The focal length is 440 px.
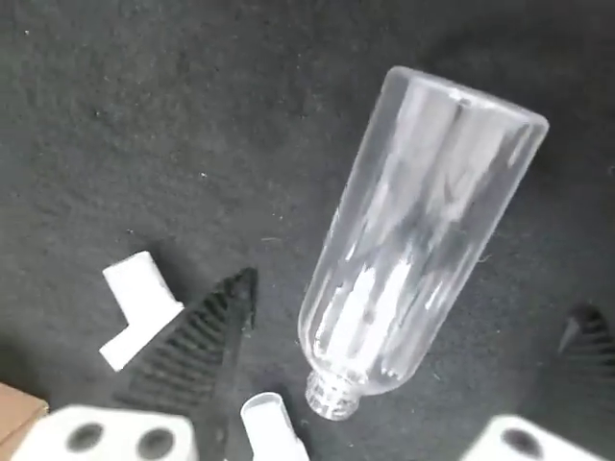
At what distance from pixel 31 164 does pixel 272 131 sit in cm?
10.2

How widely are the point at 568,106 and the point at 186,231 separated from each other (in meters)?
0.130

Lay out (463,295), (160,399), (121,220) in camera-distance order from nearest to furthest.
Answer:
(160,399) < (463,295) < (121,220)

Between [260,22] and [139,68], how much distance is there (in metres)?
0.046

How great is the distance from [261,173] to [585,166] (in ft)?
0.321

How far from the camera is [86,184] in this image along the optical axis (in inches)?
6.71

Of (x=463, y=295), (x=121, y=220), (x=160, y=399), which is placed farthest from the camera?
(x=121, y=220)

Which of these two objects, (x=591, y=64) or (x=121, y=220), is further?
(x=121, y=220)

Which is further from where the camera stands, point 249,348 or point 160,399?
point 249,348

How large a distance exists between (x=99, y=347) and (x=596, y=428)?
0.190 meters

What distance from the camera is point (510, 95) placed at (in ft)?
0.405

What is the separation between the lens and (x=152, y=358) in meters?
0.092

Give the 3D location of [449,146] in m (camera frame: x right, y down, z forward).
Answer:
(0.035, -0.019, 0.103)

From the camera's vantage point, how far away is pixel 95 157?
6.50 inches

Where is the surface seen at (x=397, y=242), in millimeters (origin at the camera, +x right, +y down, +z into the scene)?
(25, 4, 115)

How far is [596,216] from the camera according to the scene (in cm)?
12.8

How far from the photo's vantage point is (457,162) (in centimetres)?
10.4

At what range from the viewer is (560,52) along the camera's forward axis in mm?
117

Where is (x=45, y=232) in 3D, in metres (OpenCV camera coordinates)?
(-0.108, 0.003, 0.184)

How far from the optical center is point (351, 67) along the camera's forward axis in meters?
0.132

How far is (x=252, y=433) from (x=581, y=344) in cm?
13.2

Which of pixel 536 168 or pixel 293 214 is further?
pixel 293 214

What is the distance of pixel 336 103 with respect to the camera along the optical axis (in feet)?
0.447
